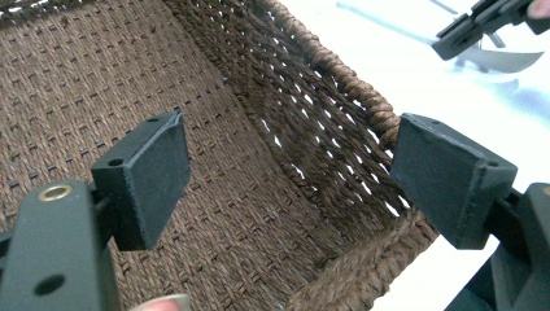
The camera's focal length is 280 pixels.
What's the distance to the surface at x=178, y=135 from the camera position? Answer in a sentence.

I'd estimate 9.7 centimetres.

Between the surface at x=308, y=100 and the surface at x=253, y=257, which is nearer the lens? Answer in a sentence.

The surface at x=308, y=100 is in front.

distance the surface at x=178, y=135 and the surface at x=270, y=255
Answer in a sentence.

The distance is about 13.1 centimetres.

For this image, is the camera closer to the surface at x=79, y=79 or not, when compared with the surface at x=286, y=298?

No.

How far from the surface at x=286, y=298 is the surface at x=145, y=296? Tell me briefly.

About 9.0 centimetres, straight-line.

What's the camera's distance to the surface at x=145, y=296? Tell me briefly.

Approximately 17.8 centimetres.

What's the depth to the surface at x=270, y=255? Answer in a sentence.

The camera is 19.9 centimetres from the surface at x=270, y=255.

